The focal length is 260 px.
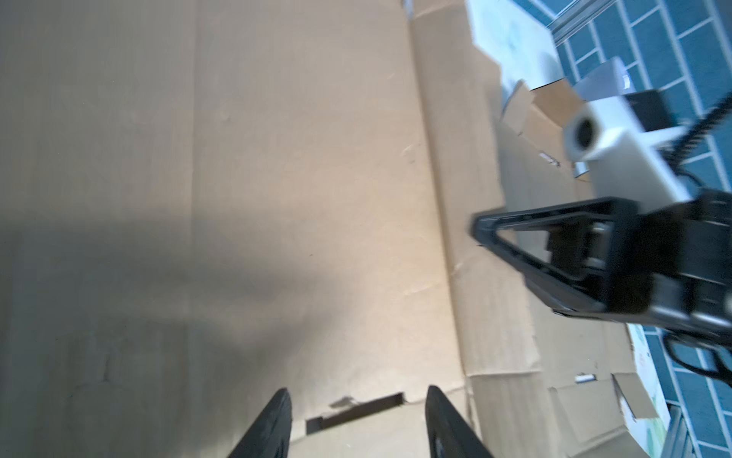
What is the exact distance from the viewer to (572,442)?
0.856 feet

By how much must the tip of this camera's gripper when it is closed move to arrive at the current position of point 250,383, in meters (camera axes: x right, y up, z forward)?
(-0.046, -0.004, 0.020)

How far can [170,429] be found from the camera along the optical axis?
9.8 centimetres

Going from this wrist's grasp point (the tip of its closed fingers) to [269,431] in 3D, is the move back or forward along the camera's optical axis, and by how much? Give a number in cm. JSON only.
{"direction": "back", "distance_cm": 2.2}

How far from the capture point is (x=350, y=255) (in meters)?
0.15

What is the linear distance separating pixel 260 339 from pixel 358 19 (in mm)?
222

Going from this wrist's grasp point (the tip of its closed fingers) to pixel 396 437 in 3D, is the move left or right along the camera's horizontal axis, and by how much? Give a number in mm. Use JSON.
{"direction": "right", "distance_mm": 23}

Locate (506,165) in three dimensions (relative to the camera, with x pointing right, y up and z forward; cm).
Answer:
(17.7, 9.2, 30.1)

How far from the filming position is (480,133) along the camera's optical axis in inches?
7.74

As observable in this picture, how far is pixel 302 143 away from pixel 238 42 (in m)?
0.06

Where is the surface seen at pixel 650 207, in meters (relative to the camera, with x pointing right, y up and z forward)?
(0.179, 0.024, 0.155)

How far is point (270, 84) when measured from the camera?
0.483 ft

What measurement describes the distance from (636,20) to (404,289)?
707 mm

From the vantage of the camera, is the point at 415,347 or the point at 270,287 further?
the point at 415,347

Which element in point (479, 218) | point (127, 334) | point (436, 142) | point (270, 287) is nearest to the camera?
point (127, 334)

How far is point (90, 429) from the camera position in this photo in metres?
0.09

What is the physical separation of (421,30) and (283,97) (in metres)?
0.15

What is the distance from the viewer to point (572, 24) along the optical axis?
1.740 ft

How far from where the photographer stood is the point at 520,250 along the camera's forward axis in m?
0.17

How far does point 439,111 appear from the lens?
20.7 centimetres

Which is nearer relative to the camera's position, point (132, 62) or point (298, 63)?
point (132, 62)

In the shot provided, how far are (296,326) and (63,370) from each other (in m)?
0.08

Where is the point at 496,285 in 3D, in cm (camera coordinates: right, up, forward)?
(9.8, -2.3, 17.7)

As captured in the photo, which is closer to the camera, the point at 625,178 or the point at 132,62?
the point at 132,62

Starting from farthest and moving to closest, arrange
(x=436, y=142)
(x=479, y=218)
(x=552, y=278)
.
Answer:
(x=436, y=142) > (x=479, y=218) > (x=552, y=278)

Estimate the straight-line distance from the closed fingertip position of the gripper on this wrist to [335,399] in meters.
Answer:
0.04

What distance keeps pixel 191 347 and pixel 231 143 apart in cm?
9.1
